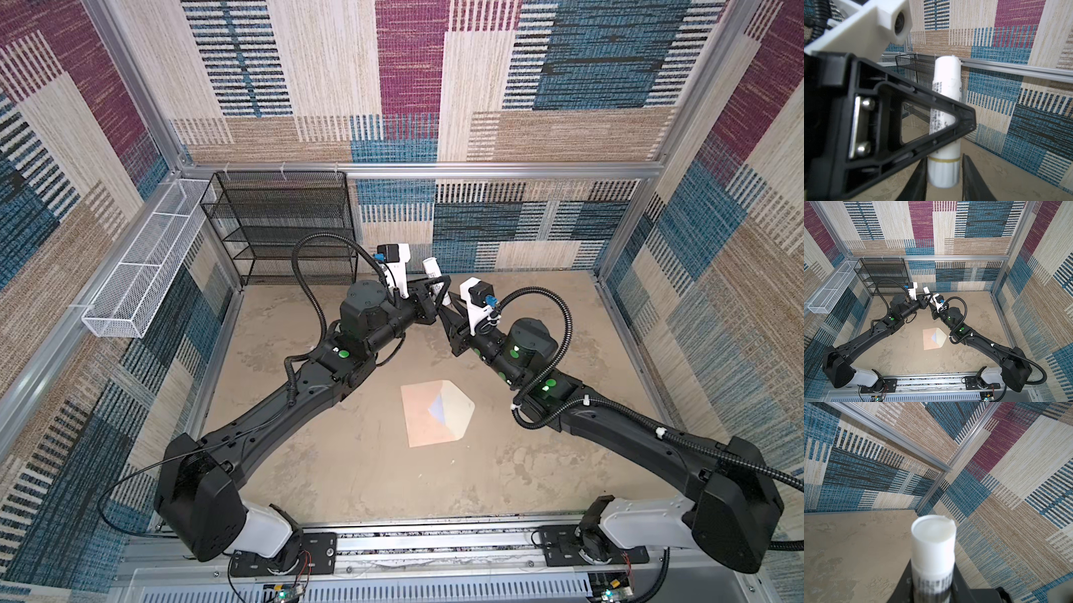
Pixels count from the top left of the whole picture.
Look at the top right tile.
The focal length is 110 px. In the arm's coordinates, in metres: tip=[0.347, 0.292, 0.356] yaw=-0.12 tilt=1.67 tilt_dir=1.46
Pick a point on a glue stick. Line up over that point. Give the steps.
Glue stick: at (947, 78)
Where the gripper would land: (944, 163)
Gap right in the picture ≈ -0.001 m
Gap up in the picture ≈ 0.017 m
Picture right, in the arm's axes = (cos(yaw), sin(yaw)) = (cos(-0.12), sin(-0.12)) = (0.993, -0.120)
Picture up, in the arm's axes = (-sin(yaw), cos(yaw)) = (0.120, 0.993)
Move = gap right * picture right + gap up * picture up = -0.001 * (0.993, -0.120) + 0.017 * (0.120, 0.993) = (0.001, 0.017) m
New position = tip + move = (0.347, 0.292) + (0.001, 0.017) = (0.348, 0.309) m
Length of the move = sqrt(0.001^2 + 0.017^2) = 0.017 m
Lined up before moving (within 0.02 m)? 0.017 < 0.02, so yes
